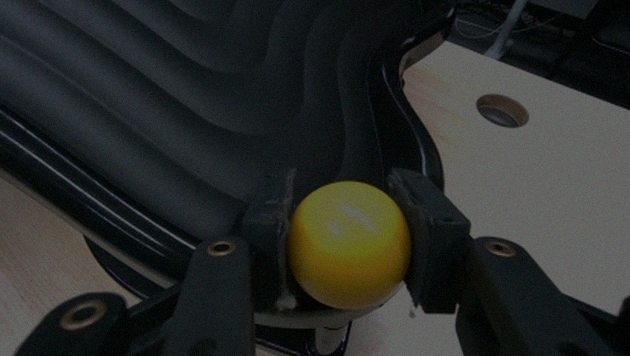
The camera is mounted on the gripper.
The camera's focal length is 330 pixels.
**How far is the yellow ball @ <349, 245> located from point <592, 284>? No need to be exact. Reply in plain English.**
Point <592, 284> lies at a distance from the yellow ball @ <349, 245> of about 23 centimeters.

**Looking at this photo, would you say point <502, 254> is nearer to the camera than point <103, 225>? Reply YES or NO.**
YES

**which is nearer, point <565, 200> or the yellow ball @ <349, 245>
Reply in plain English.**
In the comparison between point <565, 200> and the yellow ball @ <349, 245>, the closer to the camera is the yellow ball @ <349, 245>.

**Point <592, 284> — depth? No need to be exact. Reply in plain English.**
From the lens, point <592, 284> is about 22 centimeters away.

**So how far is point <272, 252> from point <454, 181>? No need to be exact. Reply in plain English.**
Point <272, 252> and point <454, 181> are 23 centimeters apart.

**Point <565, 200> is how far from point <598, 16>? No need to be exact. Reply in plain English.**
The Euclidean distance from point <598, 16> to point <565, 200> measures 96 centimeters.

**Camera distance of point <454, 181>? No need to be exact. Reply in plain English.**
Point <454, 181> is at a depth of 27 centimeters.

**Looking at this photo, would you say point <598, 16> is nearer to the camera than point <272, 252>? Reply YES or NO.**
NO

